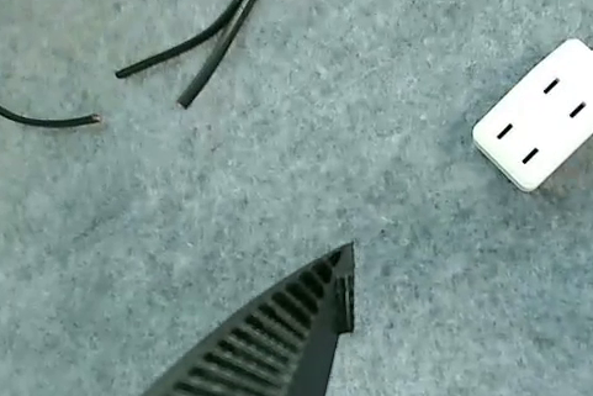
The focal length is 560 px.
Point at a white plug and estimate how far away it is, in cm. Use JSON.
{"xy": [556, 107], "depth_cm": 18.6}
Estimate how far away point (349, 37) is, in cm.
22.6
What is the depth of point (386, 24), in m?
0.222
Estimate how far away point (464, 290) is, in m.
0.211
